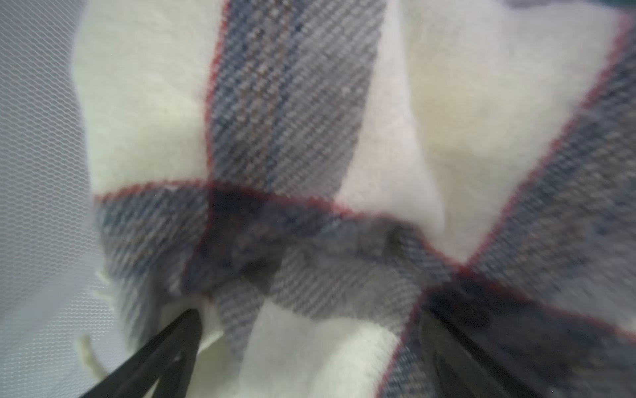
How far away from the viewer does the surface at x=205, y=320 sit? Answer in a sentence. Relative to the camera, the surface at x=205, y=320 sits at a depth of 93 millimetres.
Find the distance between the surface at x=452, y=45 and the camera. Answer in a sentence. The distance between the lens and the surface at x=452, y=45 is 70 millimetres.
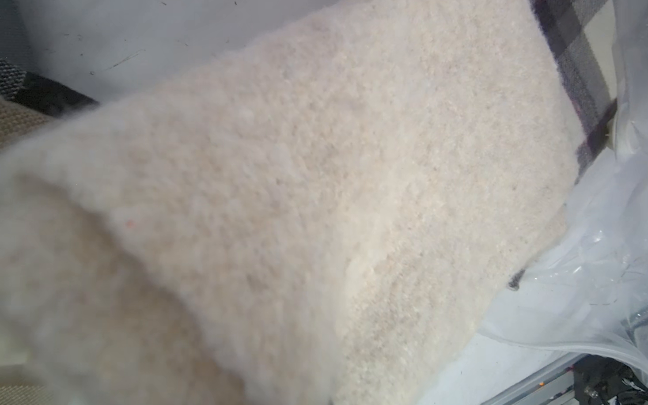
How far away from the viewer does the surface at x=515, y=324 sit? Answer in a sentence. Relative to the camera, the surface at x=515, y=324 sits at a depth of 377 millimetres.
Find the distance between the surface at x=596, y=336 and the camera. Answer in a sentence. The distance between the lens and the surface at x=596, y=336 is 417 millimetres.
